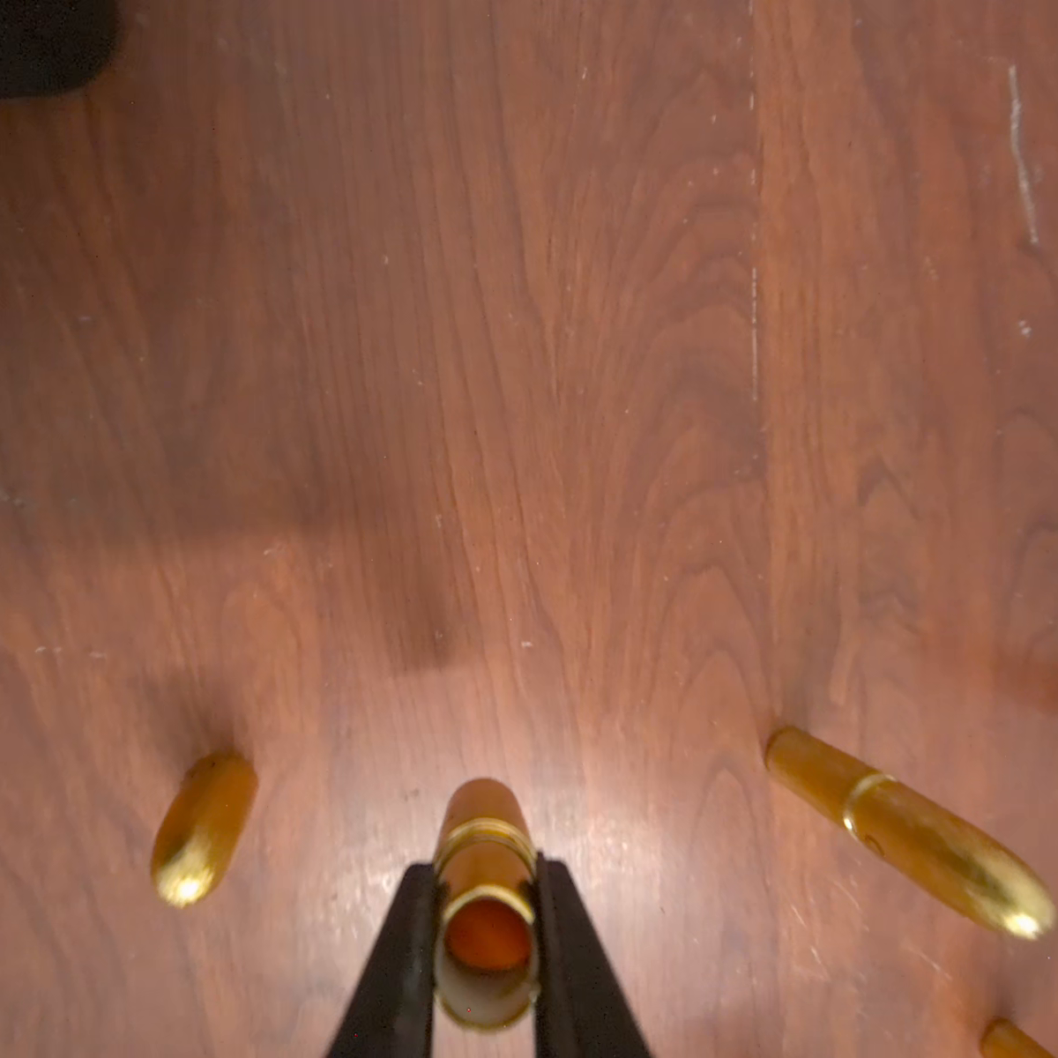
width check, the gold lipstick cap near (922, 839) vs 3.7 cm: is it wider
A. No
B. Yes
A
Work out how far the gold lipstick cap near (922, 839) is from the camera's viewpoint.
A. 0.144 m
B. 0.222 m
A
